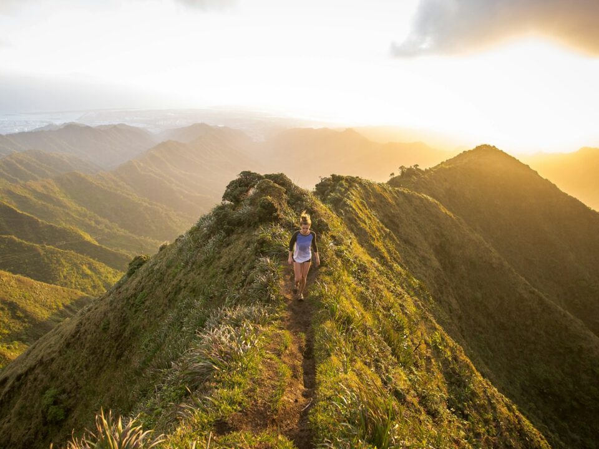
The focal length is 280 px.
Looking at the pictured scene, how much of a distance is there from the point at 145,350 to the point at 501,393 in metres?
18.8

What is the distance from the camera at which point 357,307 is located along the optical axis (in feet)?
32.4

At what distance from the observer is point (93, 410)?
38.0ft

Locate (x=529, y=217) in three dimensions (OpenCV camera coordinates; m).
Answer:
(38.68, -1.10, 47.38)

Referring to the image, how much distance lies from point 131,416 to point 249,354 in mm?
3449

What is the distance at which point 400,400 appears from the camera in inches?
300

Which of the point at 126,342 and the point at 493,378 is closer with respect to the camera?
the point at 126,342

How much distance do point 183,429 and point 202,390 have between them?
114 cm

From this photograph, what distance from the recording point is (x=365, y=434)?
488 cm

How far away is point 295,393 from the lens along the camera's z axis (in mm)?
6070

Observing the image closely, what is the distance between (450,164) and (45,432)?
212 ft

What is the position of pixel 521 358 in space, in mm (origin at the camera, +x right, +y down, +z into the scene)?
(17502, 10580, 22156)

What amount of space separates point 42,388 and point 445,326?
22853mm

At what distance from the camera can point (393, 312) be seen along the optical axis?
1191 cm

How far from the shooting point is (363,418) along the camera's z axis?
504 centimetres

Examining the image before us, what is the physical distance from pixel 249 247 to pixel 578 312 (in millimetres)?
45109

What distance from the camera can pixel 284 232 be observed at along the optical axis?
12.2 meters

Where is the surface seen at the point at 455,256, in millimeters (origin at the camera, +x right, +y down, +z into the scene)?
(15713, 3243, 28422)

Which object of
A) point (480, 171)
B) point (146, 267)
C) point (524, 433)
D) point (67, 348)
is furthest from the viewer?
point (480, 171)

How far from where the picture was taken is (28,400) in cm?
1477

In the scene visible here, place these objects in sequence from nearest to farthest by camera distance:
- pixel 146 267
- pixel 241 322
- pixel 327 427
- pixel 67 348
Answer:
1. pixel 327 427
2. pixel 241 322
3. pixel 67 348
4. pixel 146 267

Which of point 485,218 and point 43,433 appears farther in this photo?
point 485,218

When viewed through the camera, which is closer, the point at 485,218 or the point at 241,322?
the point at 241,322
